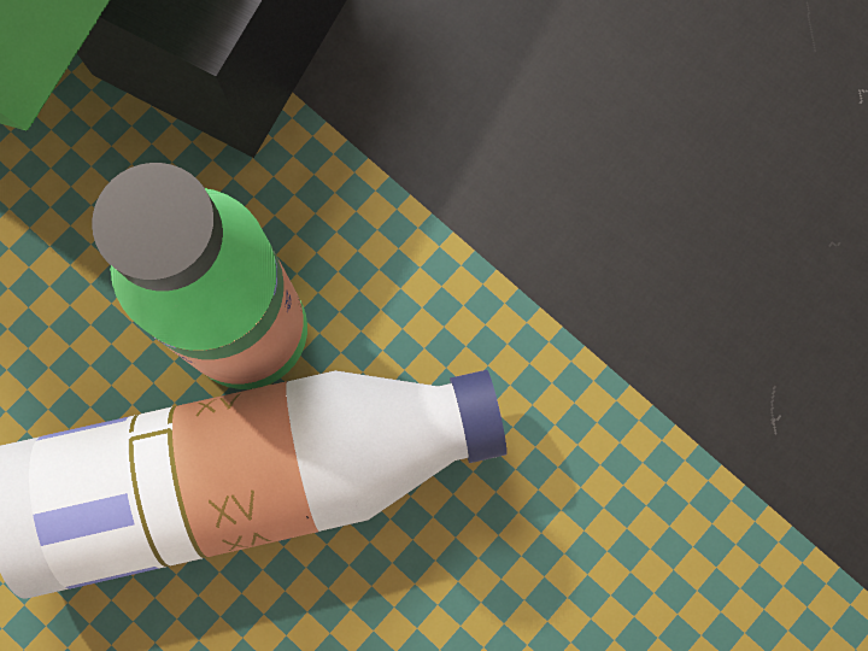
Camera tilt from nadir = 11 degrees
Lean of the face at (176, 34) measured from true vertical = 90 degrees
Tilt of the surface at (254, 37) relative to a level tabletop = 90 degrees
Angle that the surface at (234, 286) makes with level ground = 72 degrees
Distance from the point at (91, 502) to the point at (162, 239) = 12 cm
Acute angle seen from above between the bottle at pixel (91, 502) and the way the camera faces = 77 degrees
